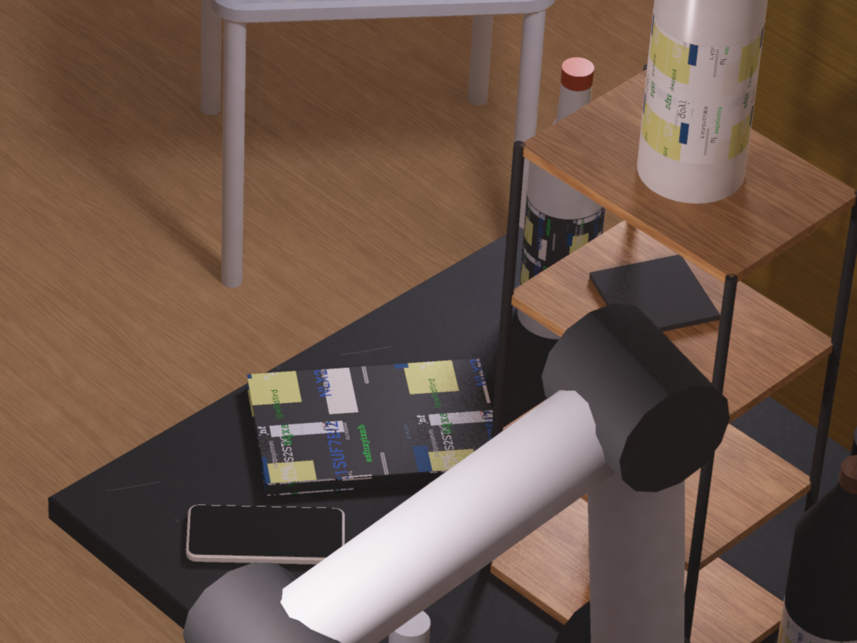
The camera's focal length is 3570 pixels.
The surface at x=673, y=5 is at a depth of 2.76 m.
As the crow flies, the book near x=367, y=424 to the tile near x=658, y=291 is 0.43 m.
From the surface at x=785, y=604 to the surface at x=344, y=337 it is 0.65 m.
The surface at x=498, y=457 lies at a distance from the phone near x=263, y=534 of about 0.65 m.
